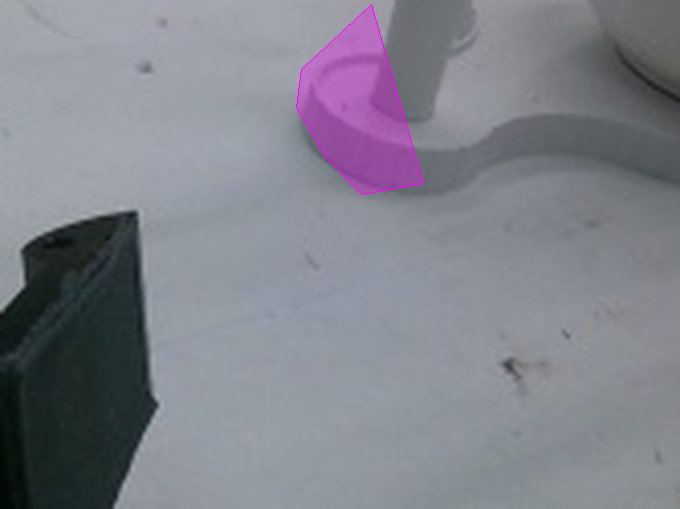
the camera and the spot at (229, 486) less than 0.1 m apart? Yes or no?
No
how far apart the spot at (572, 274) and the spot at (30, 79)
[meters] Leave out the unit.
0.175
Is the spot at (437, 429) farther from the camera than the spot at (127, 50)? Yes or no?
No
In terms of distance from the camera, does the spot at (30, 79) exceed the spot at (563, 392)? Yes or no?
Yes
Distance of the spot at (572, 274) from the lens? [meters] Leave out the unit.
0.252
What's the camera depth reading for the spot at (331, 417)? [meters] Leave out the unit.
0.194
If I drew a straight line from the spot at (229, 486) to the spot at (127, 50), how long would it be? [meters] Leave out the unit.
0.177
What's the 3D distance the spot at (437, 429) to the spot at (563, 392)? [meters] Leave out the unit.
0.037
